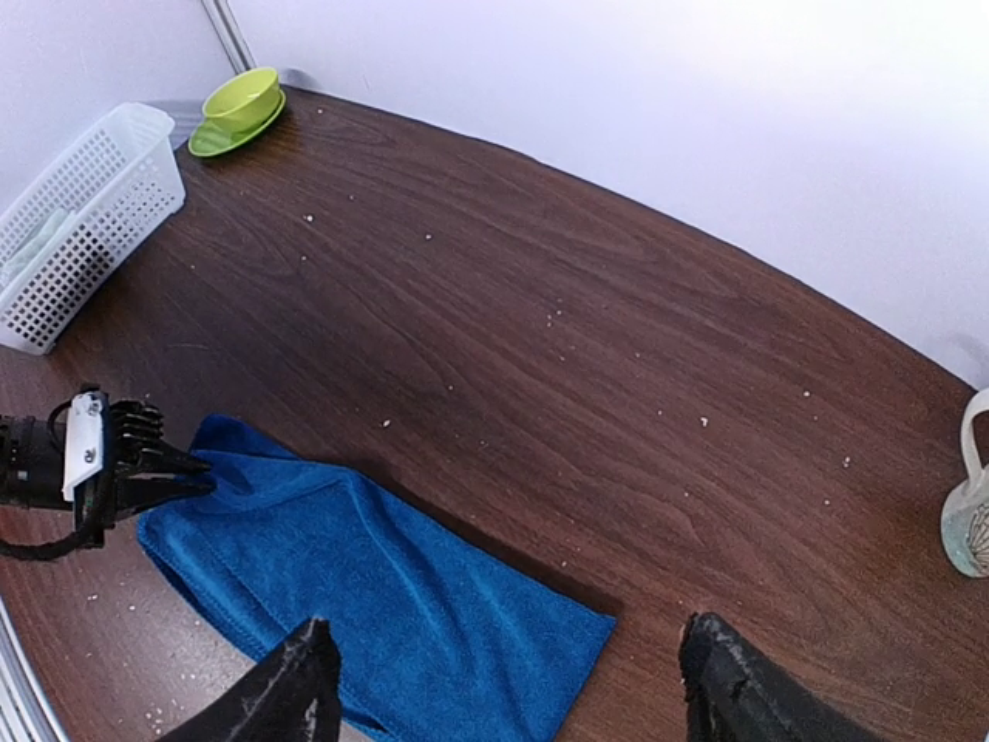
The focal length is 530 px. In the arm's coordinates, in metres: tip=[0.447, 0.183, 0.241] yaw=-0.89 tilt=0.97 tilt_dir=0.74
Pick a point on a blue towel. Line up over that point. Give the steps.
Blue towel: pixel (461, 650)
Spot straight below the gripper: (545, 653)
Error right in the image ~ -0.050 m
Error up in the image ~ 0.003 m
Image right, in the arm's axes = (cos(yaw), sin(yaw)) = (cos(-0.89), sin(-0.89)) = (0.629, -0.777)
Image up, in the arm's axes = (-sin(yaw), cos(yaw)) = (0.777, 0.629)
Move = error right * image right + error up * image up = -0.050 * (0.629, -0.777) + 0.003 * (0.777, 0.629) = (-0.029, 0.041) m
Goal = tip + move = (0.447, 0.183) + (-0.029, 0.041) = (0.418, 0.224) m
Distance to move = sqrt((-0.029)**2 + 0.041**2) = 0.050 m
Lined up before moving (within 0.02 m)? 0.050 >= 0.02, so no
